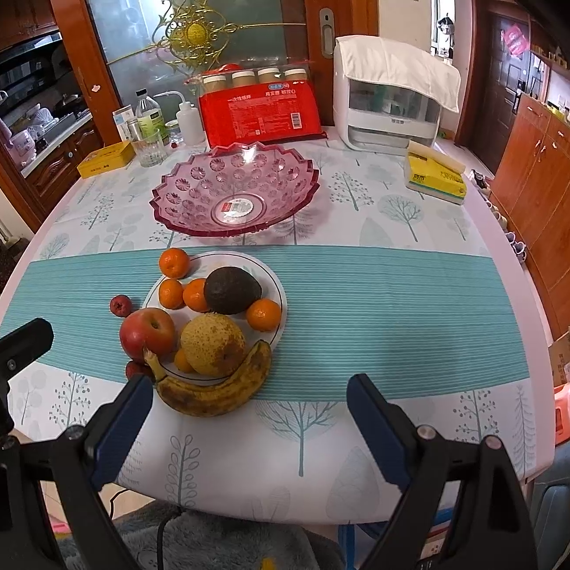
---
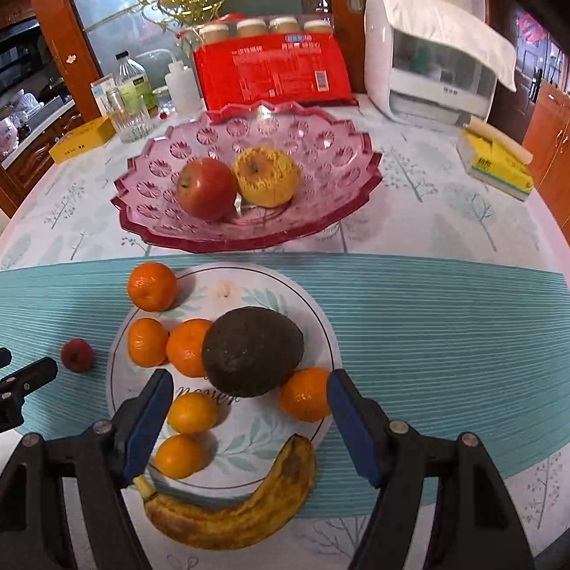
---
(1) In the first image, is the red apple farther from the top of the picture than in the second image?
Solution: yes
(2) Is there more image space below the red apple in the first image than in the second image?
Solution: no
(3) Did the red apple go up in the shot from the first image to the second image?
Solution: yes
